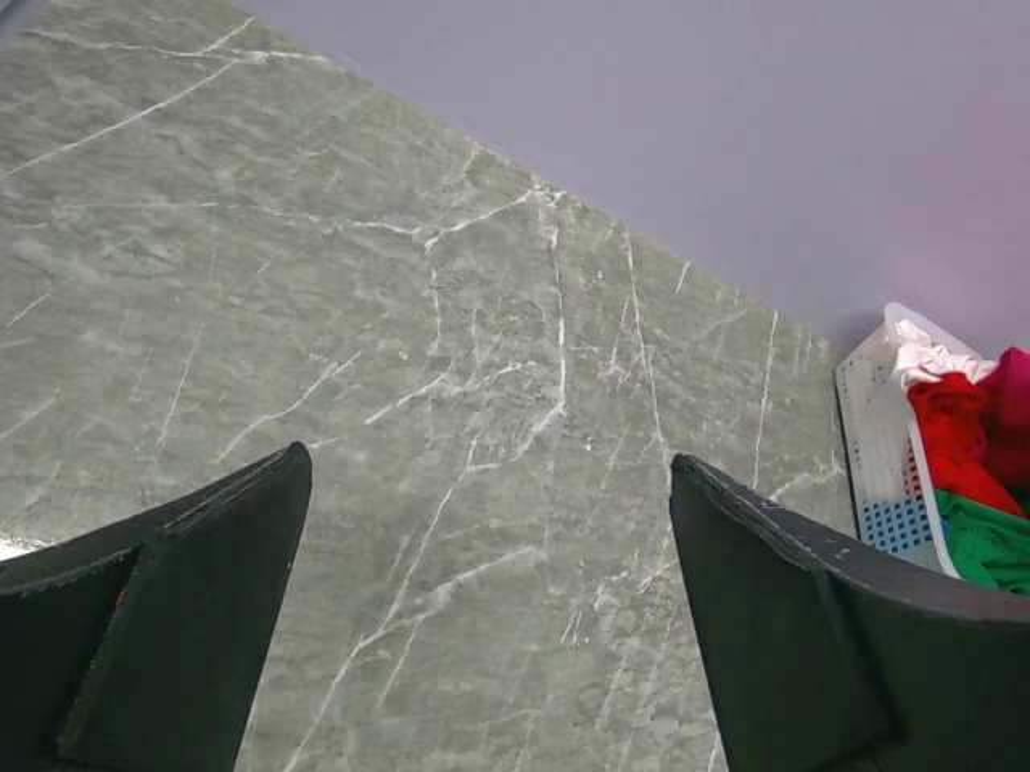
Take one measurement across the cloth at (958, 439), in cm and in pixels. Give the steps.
Physical span ≈ 12.7 cm
Opposite edges: (940, 381), (979, 502)
Span in the image = sqrt((979 - 940)^2 + (502 - 381)^2) = 127 px
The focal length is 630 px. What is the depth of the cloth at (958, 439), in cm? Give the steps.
Depth = focal length * physical span / span in the image = 630 * 12.7 / 127 = 63.0 cm
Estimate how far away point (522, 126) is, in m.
0.625
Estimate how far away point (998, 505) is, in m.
0.629
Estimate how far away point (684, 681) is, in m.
0.500
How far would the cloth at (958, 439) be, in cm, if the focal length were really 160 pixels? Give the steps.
Depth = focal length * physical span / span in the image = 160 * 12.7 / 127 = 16.0 cm
